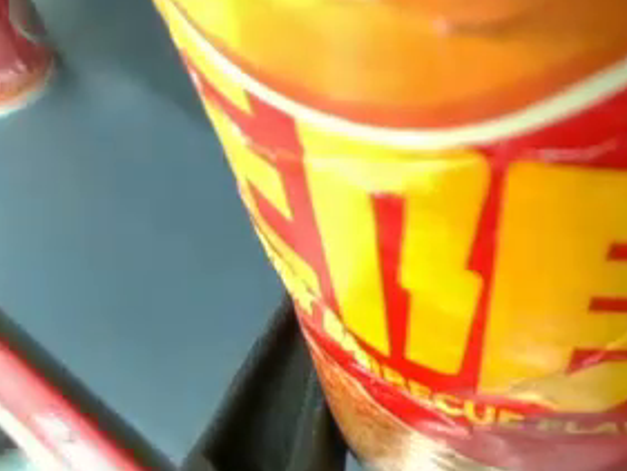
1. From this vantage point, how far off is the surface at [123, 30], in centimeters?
45.8 centimeters
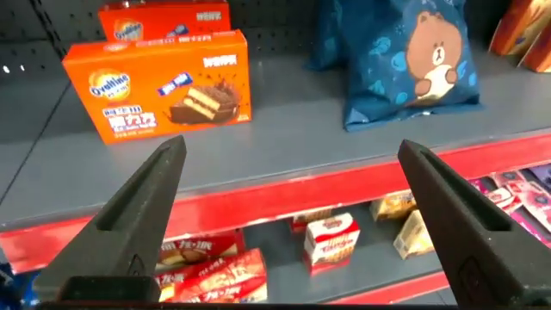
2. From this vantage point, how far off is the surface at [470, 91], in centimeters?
37.5 centimeters
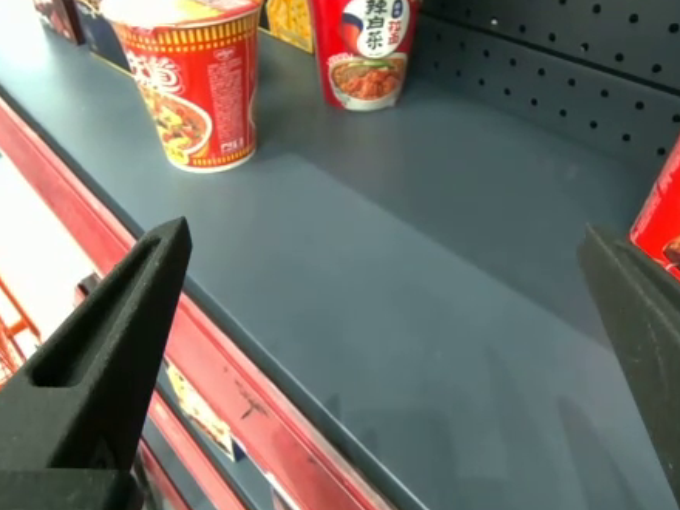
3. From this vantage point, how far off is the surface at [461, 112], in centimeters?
42.7 centimeters
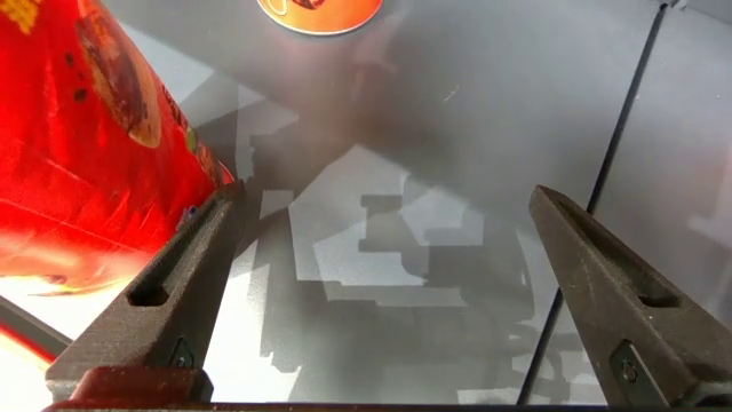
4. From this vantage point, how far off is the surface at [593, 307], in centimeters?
8.9 centimeters
